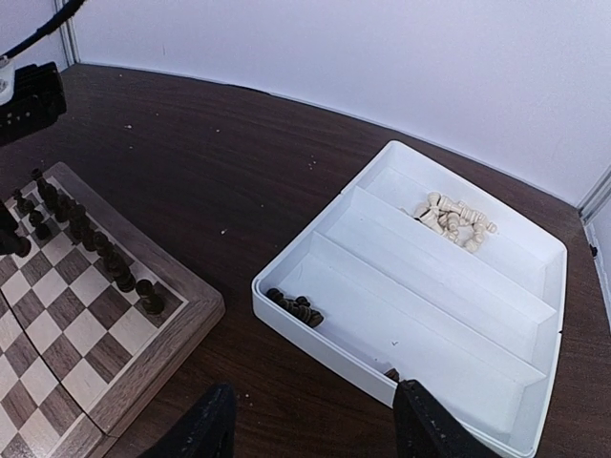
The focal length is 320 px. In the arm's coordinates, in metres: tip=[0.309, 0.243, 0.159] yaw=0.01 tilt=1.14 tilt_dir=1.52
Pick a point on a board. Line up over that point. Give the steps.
Board: pixel (81, 343)
Where the gripper would land: (290, 434)
Error right in the picture ≈ -0.165 m
Error up in the picture ≈ 0.042 m
Picture right, in the arm's axes = (cos(yaw), sin(yaw)) = (cos(0.01), sin(0.01)) = (1.000, 0.010)
Picture up, in the arm's axes = (-sin(yaw), cos(yaw)) = (-0.010, 1.000)
Move = error right × picture right + error up × picture up = -0.165 × (1.000, 0.010) + 0.042 × (-0.010, 1.000) = (-0.165, 0.040) m
Target = tip + move = (0.309, 0.243) + (-0.165, 0.040) = (0.144, 0.283) m
Distance to move = √((-0.165)² + 0.040²) = 0.170 m
Lined up before the move (within 0.02 m)? 0.170 ≥ 0.02, so no
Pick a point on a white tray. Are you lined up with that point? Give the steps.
White tray: pixel (451, 322)
Where the gripper would land: (290, 434)
Error right in the picture ≈ 0.136 m
Error up in the picture ≈ 0.085 m
Picture right, in the arm's axes = (cos(yaw), sin(yaw)) = (cos(0.01), sin(0.01)) = (1.000, 0.010)
Picture up, in the arm's axes = (-sin(yaw), cos(yaw)) = (-0.010, 1.000)
Move = error right × picture right + error up × picture up = 0.136 × (1.000, 0.010) + 0.085 × (-0.010, 1.000) = (0.135, 0.086) m
Target = tip + move = (0.309, 0.243) + (0.135, 0.086) = (0.444, 0.329) m
Distance to move = √(0.135² + 0.086²) = 0.160 m
Lined up (within 0.02 m)? 0.160 ≥ 0.02, so no
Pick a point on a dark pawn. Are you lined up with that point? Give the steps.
Dark pawn: pixel (151, 301)
Where the gripper would land: (290, 434)
Error right in the picture ≈ -0.106 m
Error up in the picture ≈ 0.081 m
Picture right, in the arm's axes = (cos(yaw), sin(yaw)) = (cos(0.01), sin(0.01)) = (1.000, 0.010)
Picture up, in the arm's axes = (-sin(yaw), cos(yaw)) = (-0.010, 1.000)
Move = error right × picture right + error up × picture up = -0.106 × (1.000, 0.010) + 0.081 × (-0.010, 1.000) = (-0.107, 0.080) m
Target = tip + move = (0.309, 0.243) + (-0.107, 0.080) = (0.202, 0.323) m
Distance to move = √((-0.107)² + 0.080²) = 0.134 m
Lined up (within 0.02 m)? 0.134 ≥ 0.02, so no
